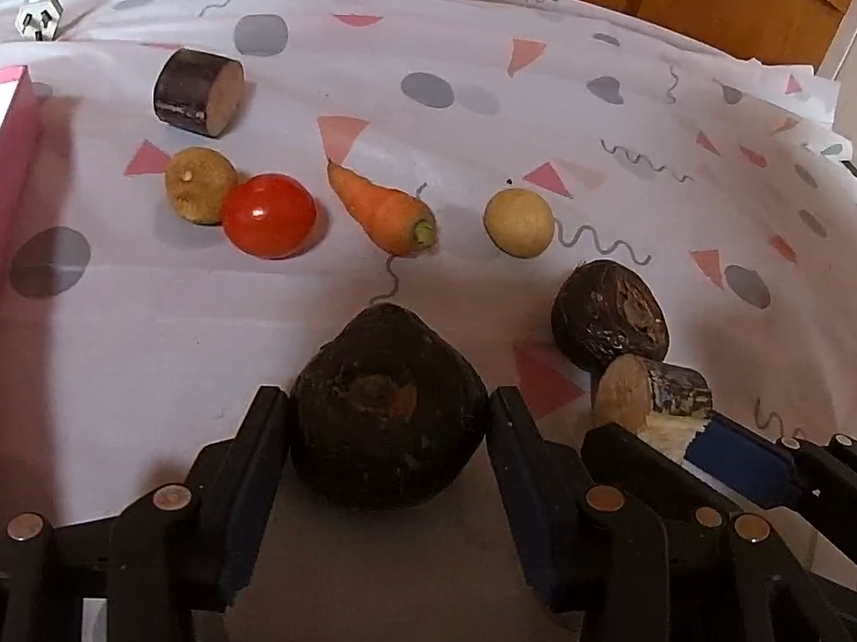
If the image were mirrored left to right before planning, on which side, left or right, would the small brownish round fruit at pixel (199, 187) appear?
[1] left
[2] right
Answer:
2
If you stood behind the camera looking the way it points, which hand would be on the side of the red tomato at pixel (270, 216): right or left?
[1] left
[2] right
Answer:
1
If a tool must reach the pale round fruit at pixel (520, 224) from the side not facing the red tomato at pixel (270, 216), is that left or right, from the camera's view?
[1] left
[2] right
Answer:
2
If the pale round fruit at pixel (520, 224) had been mistakenly moved to exactly where the small brownish round fruit at pixel (199, 187) is, which way would it need to go back in the image, right or left?
[1] left
[2] right
Answer:
2
